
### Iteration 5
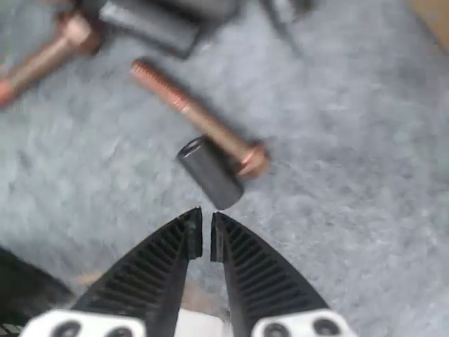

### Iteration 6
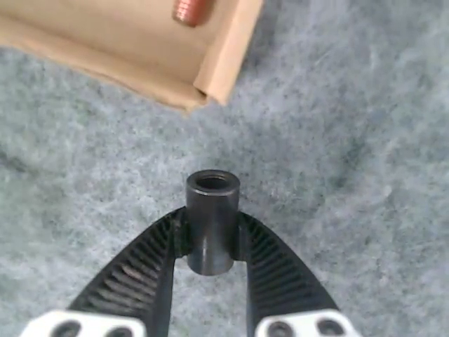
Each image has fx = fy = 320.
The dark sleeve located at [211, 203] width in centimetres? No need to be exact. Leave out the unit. 2
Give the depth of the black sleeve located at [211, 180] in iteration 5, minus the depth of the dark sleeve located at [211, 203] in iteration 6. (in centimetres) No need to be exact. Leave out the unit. 4
